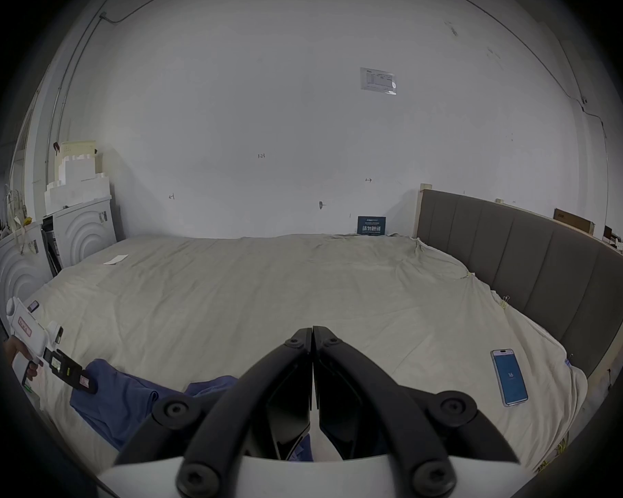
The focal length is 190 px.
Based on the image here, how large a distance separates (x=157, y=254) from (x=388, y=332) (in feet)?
3.397

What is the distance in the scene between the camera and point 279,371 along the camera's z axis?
2.53 inches

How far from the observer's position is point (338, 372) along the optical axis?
6.9 centimetres

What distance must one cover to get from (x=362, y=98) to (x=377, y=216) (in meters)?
0.714

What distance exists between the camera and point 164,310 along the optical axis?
0.428m

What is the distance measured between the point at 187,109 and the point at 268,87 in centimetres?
54.0

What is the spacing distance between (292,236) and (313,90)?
845 mm

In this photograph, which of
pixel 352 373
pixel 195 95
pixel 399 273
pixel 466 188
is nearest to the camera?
pixel 352 373

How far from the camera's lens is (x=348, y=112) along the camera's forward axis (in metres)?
0.897

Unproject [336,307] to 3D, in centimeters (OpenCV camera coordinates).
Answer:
(6.3, 15.3, 49.1)

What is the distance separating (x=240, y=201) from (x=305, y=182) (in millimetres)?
393

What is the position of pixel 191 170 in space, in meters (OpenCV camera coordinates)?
(-0.744, -0.477, 0.994)

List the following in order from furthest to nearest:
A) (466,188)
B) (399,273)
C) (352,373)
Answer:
1. (466,188)
2. (399,273)
3. (352,373)

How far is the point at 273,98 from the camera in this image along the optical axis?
0.862 meters

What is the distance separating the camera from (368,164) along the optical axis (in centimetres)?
100.3

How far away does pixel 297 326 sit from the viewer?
0.428 m

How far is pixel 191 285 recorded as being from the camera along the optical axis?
0.562 metres

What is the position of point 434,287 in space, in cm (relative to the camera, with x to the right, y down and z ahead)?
(39.0, 12.5, 53.3)

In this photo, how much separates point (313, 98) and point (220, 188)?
0.743 metres

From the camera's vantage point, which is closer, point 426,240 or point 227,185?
point 426,240

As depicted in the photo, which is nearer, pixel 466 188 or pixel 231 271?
pixel 231 271

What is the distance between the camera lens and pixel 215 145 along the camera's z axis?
948 millimetres

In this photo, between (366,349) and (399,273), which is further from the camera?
(399,273)
